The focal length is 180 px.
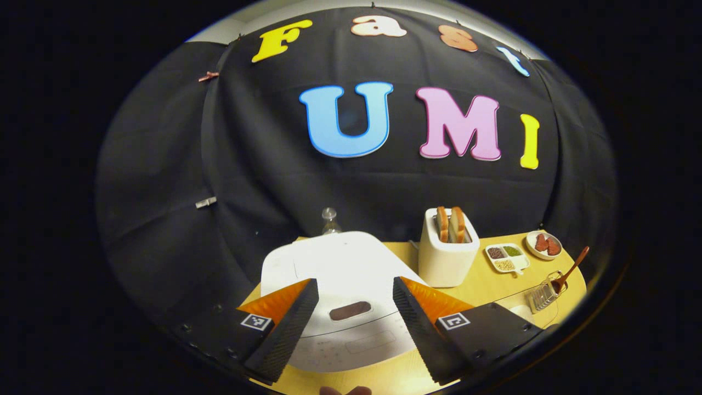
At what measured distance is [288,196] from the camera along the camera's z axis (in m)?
0.676

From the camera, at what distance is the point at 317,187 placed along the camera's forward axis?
65.0 centimetres

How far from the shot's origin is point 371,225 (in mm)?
687

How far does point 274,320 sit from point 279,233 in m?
0.755

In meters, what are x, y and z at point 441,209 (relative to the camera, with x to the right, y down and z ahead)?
(0.225, 0.026, 0.404)

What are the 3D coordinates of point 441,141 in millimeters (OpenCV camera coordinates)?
(318, -240, 534)

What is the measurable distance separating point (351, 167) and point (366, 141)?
0.383 feet

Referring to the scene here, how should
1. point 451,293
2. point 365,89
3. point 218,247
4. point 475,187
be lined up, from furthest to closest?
point 218,247 → point 475,187 → point 365,89 → point 451,293

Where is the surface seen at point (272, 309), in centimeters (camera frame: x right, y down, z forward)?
(-5.3, 8.2, 8.7)

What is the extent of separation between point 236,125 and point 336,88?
1.468ft

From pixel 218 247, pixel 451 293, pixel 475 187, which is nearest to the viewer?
pixel 451 293

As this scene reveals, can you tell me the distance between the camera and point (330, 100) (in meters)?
0.523

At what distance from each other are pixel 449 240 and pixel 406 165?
32.7cm

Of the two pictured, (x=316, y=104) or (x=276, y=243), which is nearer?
(x=316, y=104)

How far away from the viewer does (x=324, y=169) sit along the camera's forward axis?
2.034ft

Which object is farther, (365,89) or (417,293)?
(365,89)

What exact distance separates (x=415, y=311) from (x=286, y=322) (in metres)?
0.080

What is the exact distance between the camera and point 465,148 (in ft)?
1.725

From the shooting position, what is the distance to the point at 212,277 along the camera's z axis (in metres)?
0.559

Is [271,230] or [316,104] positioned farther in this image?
[271,230]

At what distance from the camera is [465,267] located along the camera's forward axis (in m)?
0.328

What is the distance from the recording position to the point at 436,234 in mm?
383

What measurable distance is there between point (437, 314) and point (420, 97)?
26.12 inches
